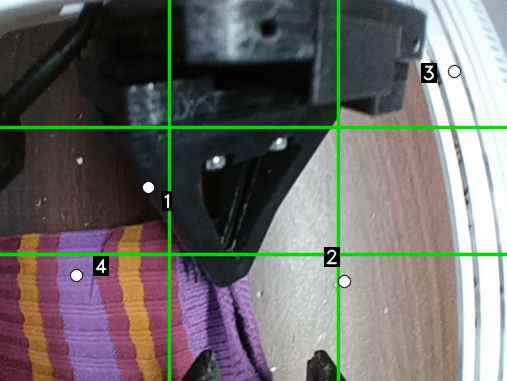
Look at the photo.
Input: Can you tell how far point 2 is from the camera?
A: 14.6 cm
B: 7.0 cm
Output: A: 14.6 cm
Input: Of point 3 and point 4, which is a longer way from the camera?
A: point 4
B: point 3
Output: B: point 3
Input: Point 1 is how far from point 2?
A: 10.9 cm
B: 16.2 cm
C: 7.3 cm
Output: A: 10.9 cm
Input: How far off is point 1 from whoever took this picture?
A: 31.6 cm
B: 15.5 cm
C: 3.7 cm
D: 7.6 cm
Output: D: 7.6 cm
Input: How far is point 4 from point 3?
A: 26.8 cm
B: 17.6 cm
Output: A: 26.8 cm
